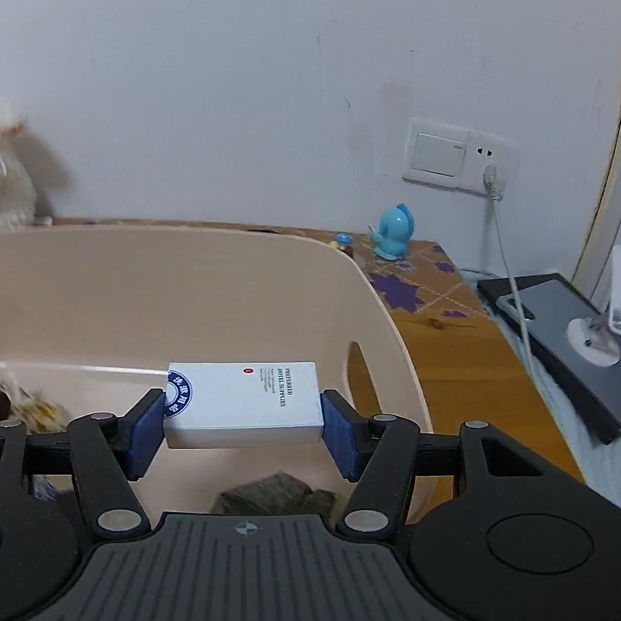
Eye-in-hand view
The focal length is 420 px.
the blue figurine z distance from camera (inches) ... 19.1
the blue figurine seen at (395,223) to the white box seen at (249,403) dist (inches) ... 16.5
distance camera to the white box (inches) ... 5.0
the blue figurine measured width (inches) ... 1.7
